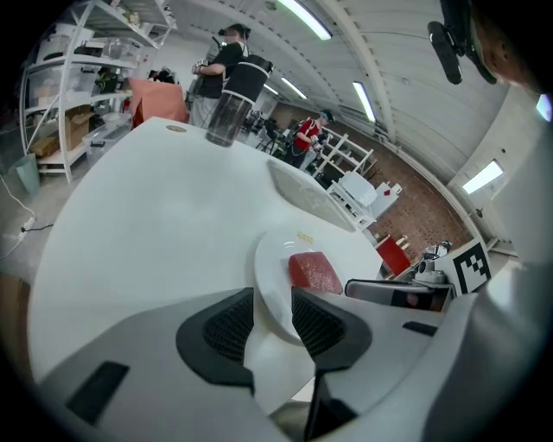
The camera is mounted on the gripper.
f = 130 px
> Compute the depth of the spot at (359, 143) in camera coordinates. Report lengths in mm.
approx. 3321 millimetres
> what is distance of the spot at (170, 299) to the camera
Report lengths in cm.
approx. 7.2 centimetres
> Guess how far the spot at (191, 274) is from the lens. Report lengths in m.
approx. 0.094 metres
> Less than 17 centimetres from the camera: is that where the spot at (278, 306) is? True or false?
true
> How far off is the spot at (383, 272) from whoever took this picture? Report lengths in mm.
approx. 2619 millimetres
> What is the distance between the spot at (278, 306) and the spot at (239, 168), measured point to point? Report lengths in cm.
approx. 27.7 centimetres
